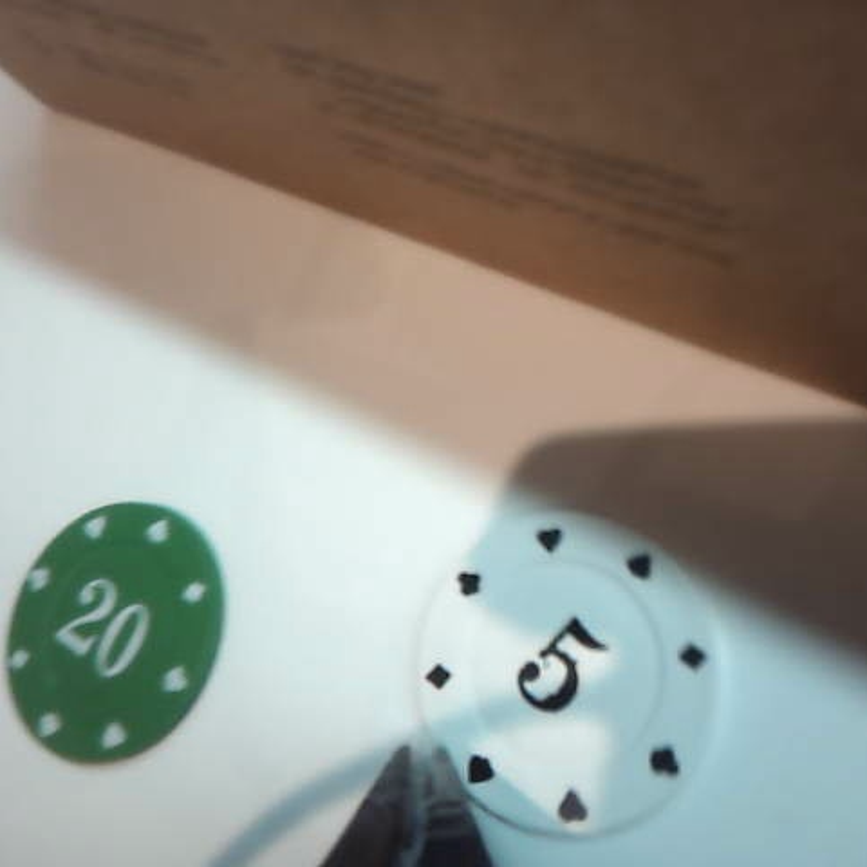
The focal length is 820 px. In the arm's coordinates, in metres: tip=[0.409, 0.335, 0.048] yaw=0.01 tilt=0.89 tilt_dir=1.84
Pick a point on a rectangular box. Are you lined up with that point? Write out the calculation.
Rectangular box: pixel (636, 165)
Going straight down, the gripper lands at: (458, 745)
Offset right in the image ≈ 0.032 m
Offset up in the image ≈ 0.053 m
Image right, in the arm's axes = (cos(yaw), sin(yaw)) = (cos(0.01), sin(0.01)) = (1.000, 0.010)
Image up, in the arm's axes = (-sin(yaw), cos(yaw)) = (-0.010, 1.000)
Move = offset right × image right + offset up × image up = 0.032 × (1.000, 0.010) + 0.053 × (-0.010, 1.000) = (0.031, 0.053) m
Target = tip + move = (0.409, 0.335) + (0.031, 0.053) = (0.440, 0.388) m
Distance to move = √(0.031² + 0.053²) = 0.061 m
Lined up (within 0.02 m)? 0.061 ≥ 0.02, so no
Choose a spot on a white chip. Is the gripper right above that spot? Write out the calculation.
White chip: pixel (566, 671)
Going straight down, the gripper lands at: (458, 745)
Offset right in the image ≈ 0.014 m
Offset up in the image ≈ 0.010 m
Image right, in the arm's axes = (cos(yaw), sin(yaw)) = (cos(0.01), sin(0.01)) = (1.000, 0.010)
Image up, in the arm's axes = (-sin(yaw), cos(yaw)) = (-0.010, 1.000)
Move = offset right × image right + offset up × image up = 0.014 × (1.000, 0.010) + 0.010 × (-0.010, 1.000) = (0.014, 0.010) m
Target = tip + move = (0.409, 0.335) + (0.014, 0.010) = (0.423, 0.345) m
Distance to move = √(0.014² + 0.010²) = 0.017 m
Lined up (within 0.02 m)? 0.017 < 0.02, so yes
